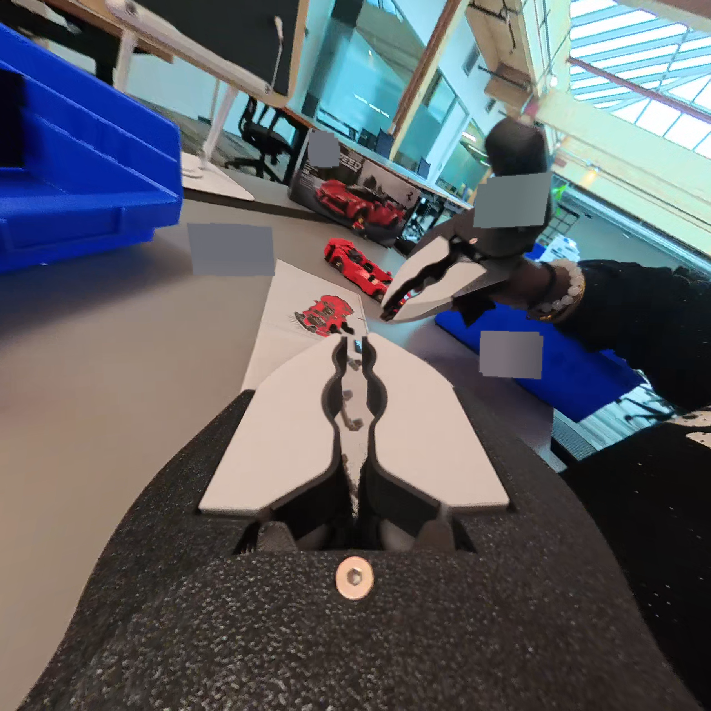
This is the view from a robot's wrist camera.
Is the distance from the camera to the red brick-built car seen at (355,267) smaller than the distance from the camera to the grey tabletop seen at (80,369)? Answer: no
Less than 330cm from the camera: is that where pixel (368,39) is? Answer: no
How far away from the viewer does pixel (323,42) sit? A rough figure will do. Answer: roughly 4.69m
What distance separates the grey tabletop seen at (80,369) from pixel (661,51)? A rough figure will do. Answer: roughly 7.29m
